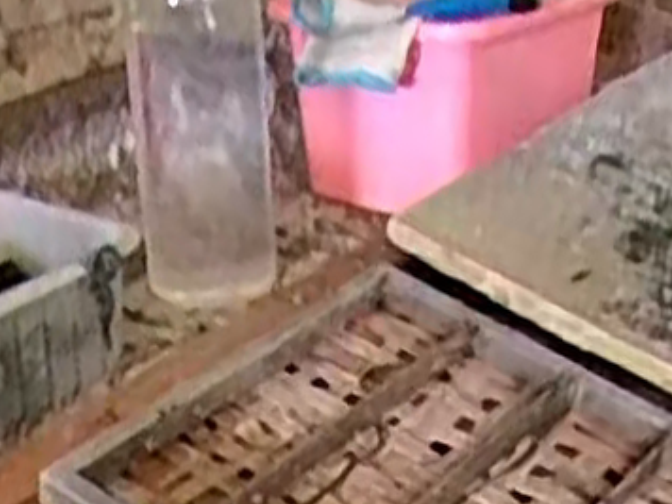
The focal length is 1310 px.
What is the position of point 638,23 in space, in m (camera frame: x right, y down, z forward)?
(0.312, -0.236, 1.335)

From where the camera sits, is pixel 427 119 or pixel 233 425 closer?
pixel 233 425

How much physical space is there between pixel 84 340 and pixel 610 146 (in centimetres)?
38.2

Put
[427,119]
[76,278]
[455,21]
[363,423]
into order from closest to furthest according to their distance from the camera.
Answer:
[363,423] < [76,278] < [455,21] < [427,119]

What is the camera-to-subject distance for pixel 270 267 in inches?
37.03

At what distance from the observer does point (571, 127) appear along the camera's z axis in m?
0.917

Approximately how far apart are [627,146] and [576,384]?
0.844ft

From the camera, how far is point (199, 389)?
656 millimetres

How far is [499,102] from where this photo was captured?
40.24 inches

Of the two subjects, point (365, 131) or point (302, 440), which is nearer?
point (302, 440)

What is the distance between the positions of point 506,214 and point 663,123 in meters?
0.196

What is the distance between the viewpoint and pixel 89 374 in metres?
0.789

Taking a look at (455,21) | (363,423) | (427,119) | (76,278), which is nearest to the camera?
(363,423)

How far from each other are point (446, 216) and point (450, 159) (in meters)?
0.296

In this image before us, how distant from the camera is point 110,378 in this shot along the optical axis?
2.607ft

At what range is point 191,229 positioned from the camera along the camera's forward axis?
2.887 ft

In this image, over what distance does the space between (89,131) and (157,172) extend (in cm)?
11.8

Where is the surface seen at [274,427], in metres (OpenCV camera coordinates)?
(-0.031, 0.091, 0.683)

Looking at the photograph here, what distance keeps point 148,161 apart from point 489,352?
0.907 ft

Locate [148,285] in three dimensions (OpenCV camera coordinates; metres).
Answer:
(-0.129, 0.023, 0.918)

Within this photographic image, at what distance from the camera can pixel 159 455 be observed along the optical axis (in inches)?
26.24

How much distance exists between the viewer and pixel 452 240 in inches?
30.53
